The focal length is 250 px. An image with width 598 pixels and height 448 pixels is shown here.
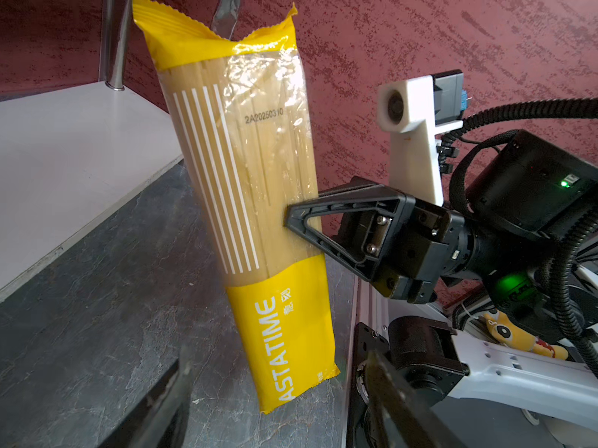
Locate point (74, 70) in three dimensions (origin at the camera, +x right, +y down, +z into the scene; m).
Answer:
(-0.483, -0.308, 0.501)

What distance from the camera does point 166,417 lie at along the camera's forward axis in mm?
71

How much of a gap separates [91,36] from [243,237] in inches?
25.55

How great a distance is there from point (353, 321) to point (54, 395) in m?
0.425

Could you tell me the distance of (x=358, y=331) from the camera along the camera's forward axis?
463 millimetres

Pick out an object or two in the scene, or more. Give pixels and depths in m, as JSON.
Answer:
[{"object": "yellow spaghetti pack", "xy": [265, 89], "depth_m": 0.144}]

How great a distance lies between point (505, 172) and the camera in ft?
0.664

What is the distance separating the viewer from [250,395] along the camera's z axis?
0.309m

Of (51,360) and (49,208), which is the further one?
(49,208)

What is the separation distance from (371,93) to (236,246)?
1.468ft

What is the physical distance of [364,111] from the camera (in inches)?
20.02

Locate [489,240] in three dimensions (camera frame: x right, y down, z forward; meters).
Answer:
(0.158, 0.013, 0.225)

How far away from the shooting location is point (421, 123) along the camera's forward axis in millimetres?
178

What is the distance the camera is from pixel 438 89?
170 millimetres

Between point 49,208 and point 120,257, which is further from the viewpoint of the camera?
point 120,257

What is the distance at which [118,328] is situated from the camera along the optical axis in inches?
10.79

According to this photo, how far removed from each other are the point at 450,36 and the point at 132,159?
1.765 ft

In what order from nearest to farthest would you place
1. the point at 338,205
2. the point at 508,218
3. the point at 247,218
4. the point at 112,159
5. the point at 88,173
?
the point at 247,218 → the point at 338,205 → the point at 508,218 → the point at 88,173 → the point at 112,159
